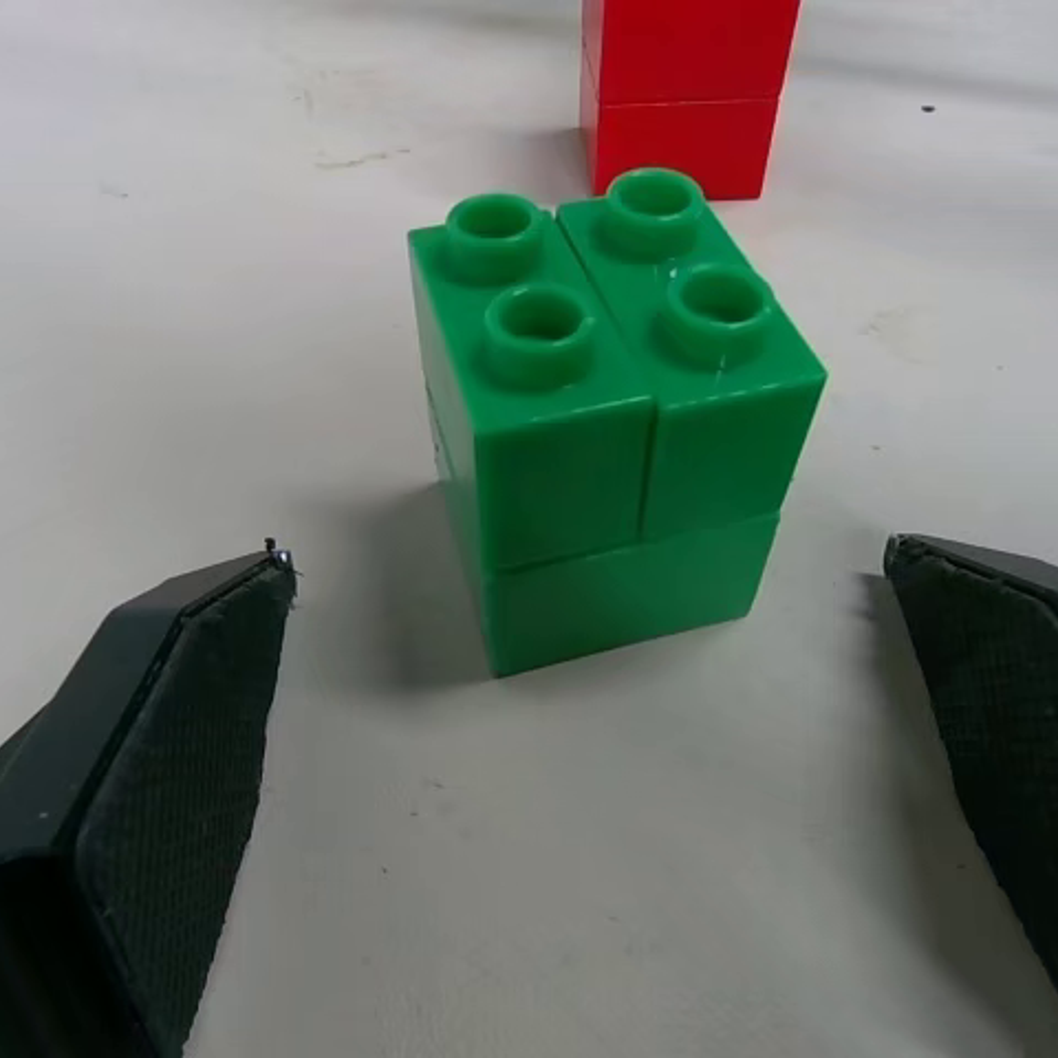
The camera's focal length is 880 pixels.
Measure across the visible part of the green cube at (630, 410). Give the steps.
Physical size ≈ 4.7 cm
Edges: (582, 200), (681, 630)
Apparent size = sqrt((681 - 582)^2 + (630 - 200)^2) = 441 px
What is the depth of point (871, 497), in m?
0.11
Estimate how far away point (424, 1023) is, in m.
0.07
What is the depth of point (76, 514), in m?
0.11
